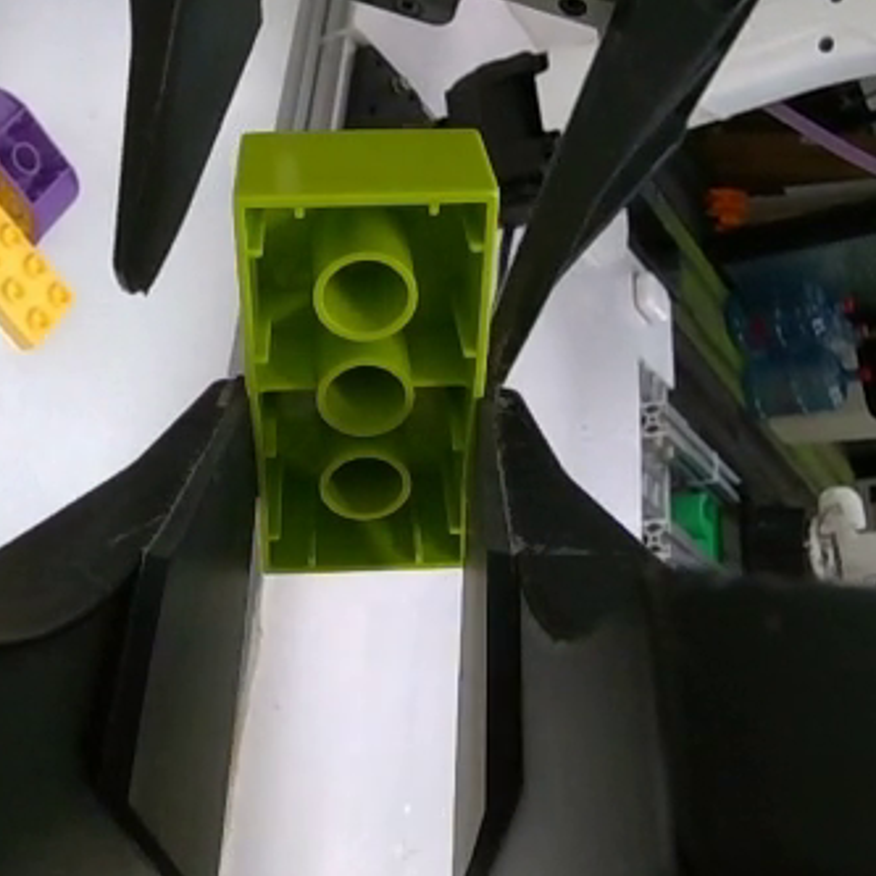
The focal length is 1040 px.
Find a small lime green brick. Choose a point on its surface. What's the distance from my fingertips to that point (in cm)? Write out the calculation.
Where the fingertips would meet: at (339, 417), depth ≈ 14.9 cm
Small lime green brick: at (366, 227), depth ≈ 12.8 cm
Ahead = object depth - fingertip depth = 12.8 - 14.9 = -2.1 cm
Right of the fingertips ≈ 0.4 cm
Down from the fingertips ≈ -2.6 cm
Straight-line distance = √(ahead² + right² + down²) = √((-2.1)² + 0.4² + (-2.6)²) = 3.4 cm
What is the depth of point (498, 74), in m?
0.580
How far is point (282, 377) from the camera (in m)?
0.134
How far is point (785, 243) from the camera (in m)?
4.258
